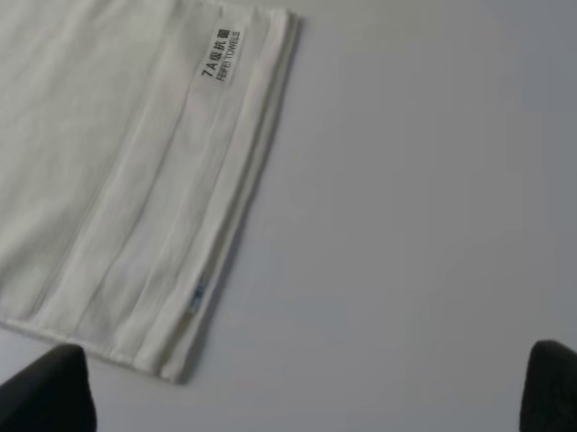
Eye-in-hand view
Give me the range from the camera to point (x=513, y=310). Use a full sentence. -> The camera is separated from point (x=513, y=310) by 0.373 metres.
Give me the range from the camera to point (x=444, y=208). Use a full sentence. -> The camera is separated from point (x=444, y=208) by 0.408 metres.
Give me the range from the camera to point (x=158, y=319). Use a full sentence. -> The camera is separated from point (x=158, y=319) by 0.377 metres.
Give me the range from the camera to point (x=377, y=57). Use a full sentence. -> The camera is separated from point (x=377, y=57) by 0.467 metres.
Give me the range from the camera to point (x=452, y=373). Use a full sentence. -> The camera is separated from point (x=452, y=373) by 0.358 metres.
